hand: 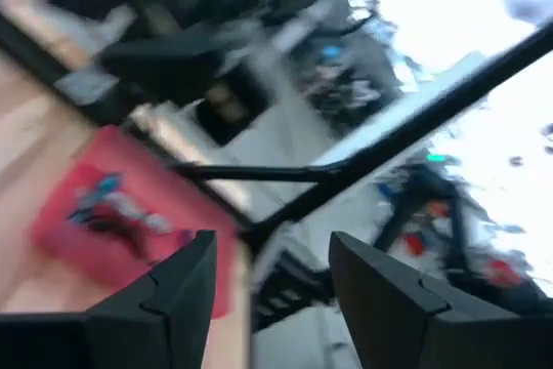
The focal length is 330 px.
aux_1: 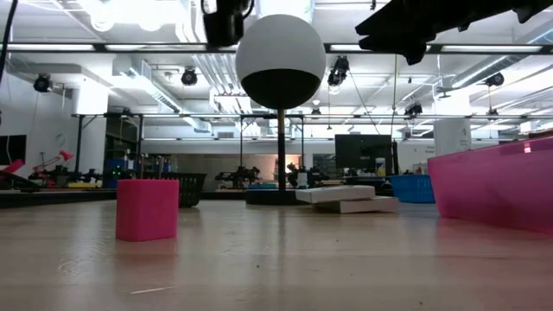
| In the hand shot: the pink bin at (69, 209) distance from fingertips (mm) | 389 |
